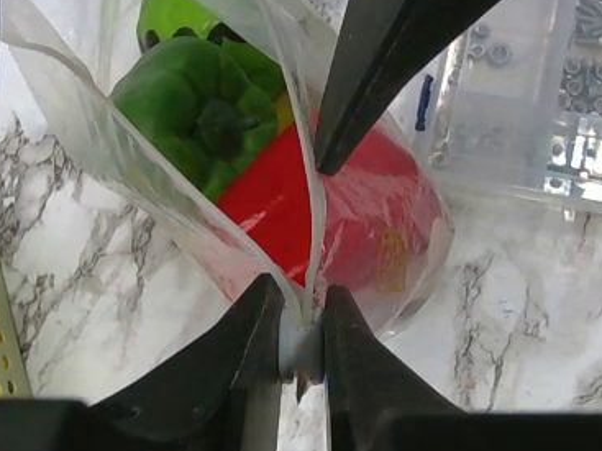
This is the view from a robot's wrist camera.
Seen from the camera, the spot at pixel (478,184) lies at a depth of 37.5 cm.
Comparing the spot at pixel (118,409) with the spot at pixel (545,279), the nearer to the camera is the spot at pixel (118,409).
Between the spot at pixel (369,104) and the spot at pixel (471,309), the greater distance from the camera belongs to the spot at pixel (471,309).
